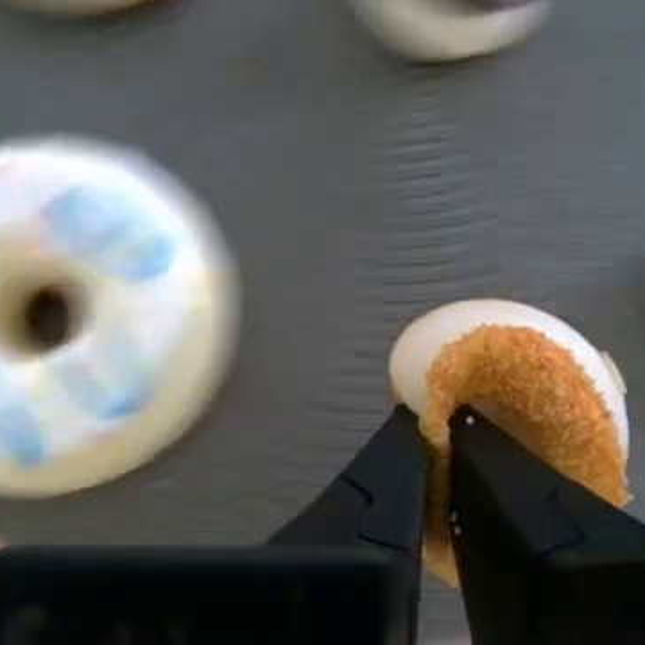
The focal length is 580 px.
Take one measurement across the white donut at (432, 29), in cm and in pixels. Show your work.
Physical span ≈ 5.9 cm
Edge pixels: (371, 31), (531, 31)
Span in pixels = 531 - 371 = 160 px
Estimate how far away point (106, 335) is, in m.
0.13
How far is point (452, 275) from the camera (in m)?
0.19
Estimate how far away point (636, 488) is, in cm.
18.5
